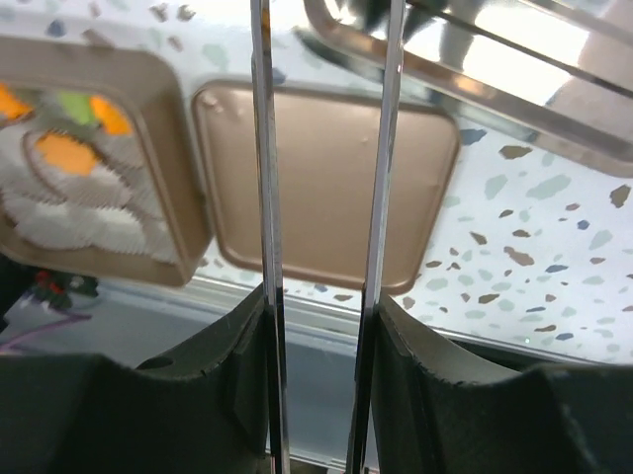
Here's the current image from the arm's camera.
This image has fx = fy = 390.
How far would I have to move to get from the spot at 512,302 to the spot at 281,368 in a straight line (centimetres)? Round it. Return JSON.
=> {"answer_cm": 30}
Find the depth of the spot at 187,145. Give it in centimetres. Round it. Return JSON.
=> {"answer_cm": 29}
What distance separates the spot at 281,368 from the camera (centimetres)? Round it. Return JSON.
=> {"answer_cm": 12}
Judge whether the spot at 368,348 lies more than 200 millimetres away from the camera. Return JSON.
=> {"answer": false}
